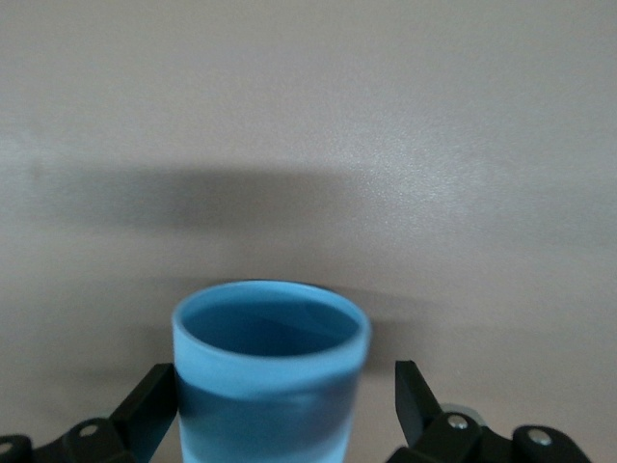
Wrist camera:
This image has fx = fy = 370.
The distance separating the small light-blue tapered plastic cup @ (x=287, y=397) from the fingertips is four centimetres.
